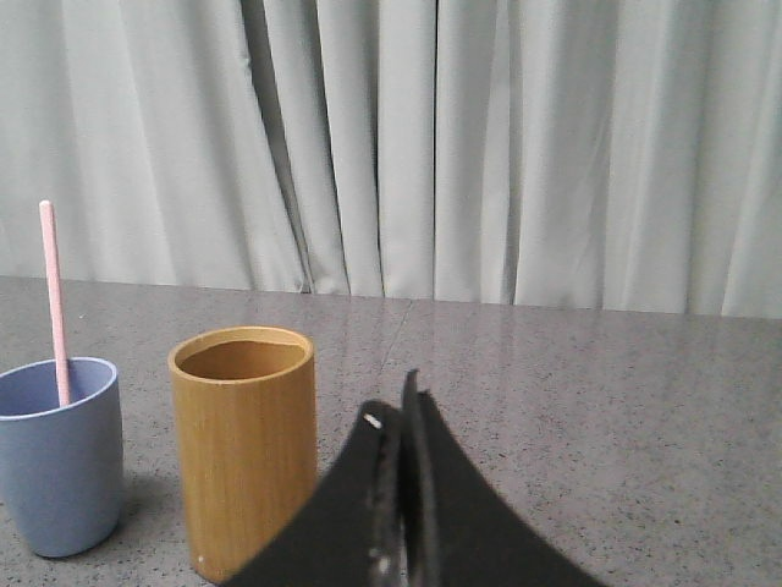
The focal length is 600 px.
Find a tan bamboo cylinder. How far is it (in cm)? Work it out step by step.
Location: (226, 404)
Edges: (180, 459), (316, 444)
Apparent size = sqrt((316 - 180)**2 + (459 - 444)**2) = 137 px
Actual size ~ 7.5 cm
Distance from the camera = focal length * actual size / apparent size = 600 * 7.5 / 137 = 32.8 cm
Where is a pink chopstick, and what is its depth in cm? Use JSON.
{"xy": [47, 210], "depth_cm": 40.4}
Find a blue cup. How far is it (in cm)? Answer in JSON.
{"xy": [61, 453], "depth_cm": 34.6}
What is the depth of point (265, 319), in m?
0.76
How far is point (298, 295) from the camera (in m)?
0.85
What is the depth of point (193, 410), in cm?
32.0
